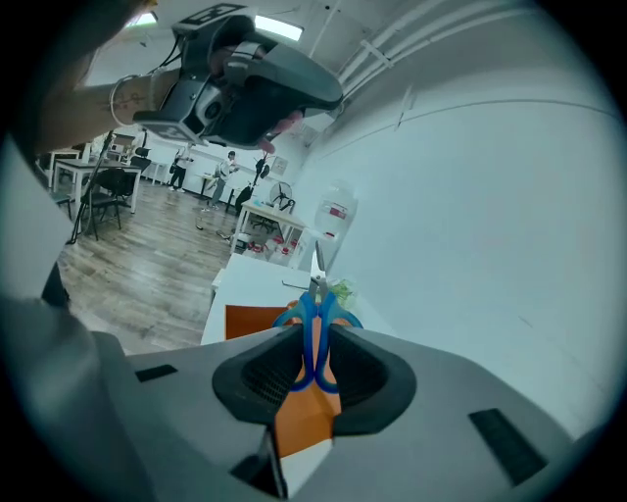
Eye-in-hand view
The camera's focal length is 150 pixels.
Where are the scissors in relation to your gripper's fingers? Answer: The scissors are between the two black fingers of the gripper.
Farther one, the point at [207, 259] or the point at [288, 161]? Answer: The point at [288, 161]
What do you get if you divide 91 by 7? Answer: Dividing 91 by 7 gives 13.
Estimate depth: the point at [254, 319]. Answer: 0.28 m
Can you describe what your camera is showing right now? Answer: My gripper is in the foreground, with a pair of blue-handled scissors between its black fingers and a white table with something orange on it beyond. Another handheld device is being held up at the top left. Behind that is a bright room with white walls, a wood-look floor, tables, chairs and a few people.
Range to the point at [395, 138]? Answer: 1.07 m
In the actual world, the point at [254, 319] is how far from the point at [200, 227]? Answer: 2.68 m
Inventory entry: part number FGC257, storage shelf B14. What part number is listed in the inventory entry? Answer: The part number listed is FGC257.
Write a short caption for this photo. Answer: Gripper with blue-handled scissors in a bright workroom
